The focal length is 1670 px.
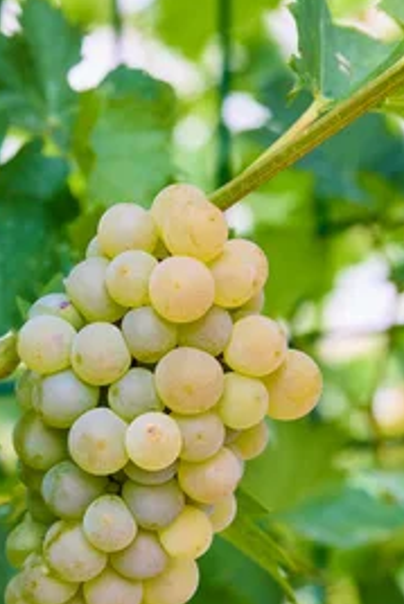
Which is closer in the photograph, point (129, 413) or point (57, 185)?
point (129, 413)

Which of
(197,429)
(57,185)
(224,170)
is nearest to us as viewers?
(197,429)

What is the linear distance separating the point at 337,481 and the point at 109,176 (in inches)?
16.8

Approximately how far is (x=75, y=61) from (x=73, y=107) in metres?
0.03

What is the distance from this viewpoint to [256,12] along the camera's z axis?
1439 millimetres

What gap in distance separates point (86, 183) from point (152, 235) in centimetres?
26

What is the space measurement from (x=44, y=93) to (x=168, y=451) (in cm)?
41

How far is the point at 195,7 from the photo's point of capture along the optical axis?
1460 millimetres

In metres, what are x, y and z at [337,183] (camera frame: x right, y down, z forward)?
(0.10, -0.08, 1.20)

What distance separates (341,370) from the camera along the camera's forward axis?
1.48 metres

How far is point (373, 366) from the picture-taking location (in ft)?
5.07

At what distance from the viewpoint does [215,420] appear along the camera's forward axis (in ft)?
1.88

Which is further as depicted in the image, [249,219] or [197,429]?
[249,219]

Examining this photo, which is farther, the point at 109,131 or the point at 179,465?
the point at 109,131

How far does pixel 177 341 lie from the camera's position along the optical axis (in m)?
0.58

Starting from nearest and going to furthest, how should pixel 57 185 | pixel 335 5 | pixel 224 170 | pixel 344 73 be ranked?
pixel 344 73, pixel 57 185, pixel 224 170, pixel 335 5

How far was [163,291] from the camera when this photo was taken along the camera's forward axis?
563 mm

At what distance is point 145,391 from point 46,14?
15.8 inches

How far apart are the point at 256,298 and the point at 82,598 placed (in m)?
0.12

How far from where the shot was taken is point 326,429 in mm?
1213

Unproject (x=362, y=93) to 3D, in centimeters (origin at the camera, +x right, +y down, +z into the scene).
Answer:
(5, -7, 58)

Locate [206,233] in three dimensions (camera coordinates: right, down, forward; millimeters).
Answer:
(1, -23, 571)

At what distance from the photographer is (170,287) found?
562 mm
